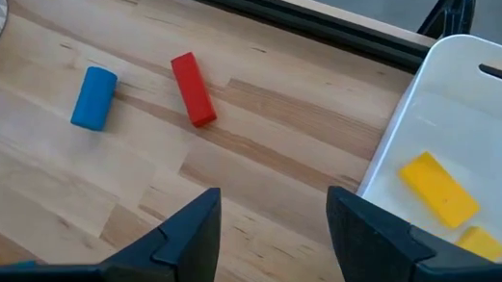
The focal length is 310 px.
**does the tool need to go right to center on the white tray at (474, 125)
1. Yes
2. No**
1

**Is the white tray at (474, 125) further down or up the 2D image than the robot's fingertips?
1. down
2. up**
2

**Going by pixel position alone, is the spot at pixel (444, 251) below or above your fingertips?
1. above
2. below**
2

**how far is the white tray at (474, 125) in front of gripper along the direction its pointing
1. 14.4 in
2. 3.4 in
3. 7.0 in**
3

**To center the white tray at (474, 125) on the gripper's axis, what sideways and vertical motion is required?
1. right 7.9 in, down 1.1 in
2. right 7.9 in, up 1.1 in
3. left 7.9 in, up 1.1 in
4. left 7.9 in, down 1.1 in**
1

